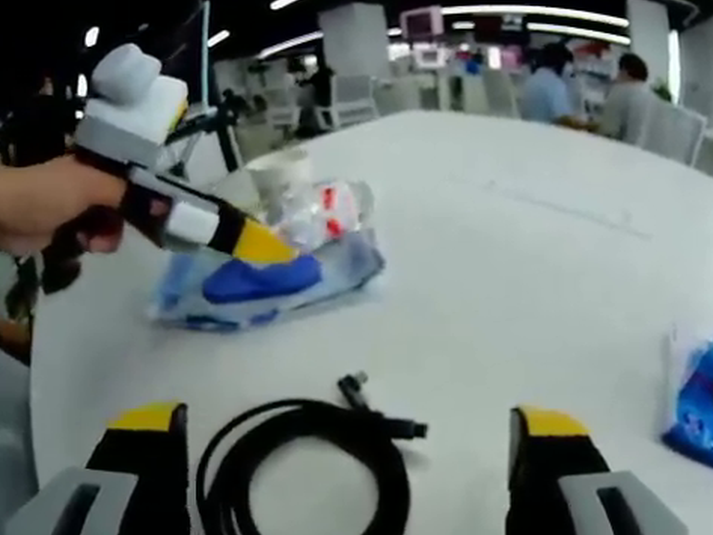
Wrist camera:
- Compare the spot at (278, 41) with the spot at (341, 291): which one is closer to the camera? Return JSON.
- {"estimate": "spot at (341, 291)"}
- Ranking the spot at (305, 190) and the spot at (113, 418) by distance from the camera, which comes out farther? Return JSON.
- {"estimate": "spot at (305, 190)"}
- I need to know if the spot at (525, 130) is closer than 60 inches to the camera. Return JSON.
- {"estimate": true}
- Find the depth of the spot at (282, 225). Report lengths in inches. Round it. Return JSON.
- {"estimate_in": 10}
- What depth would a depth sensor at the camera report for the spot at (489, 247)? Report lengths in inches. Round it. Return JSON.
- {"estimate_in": 11}
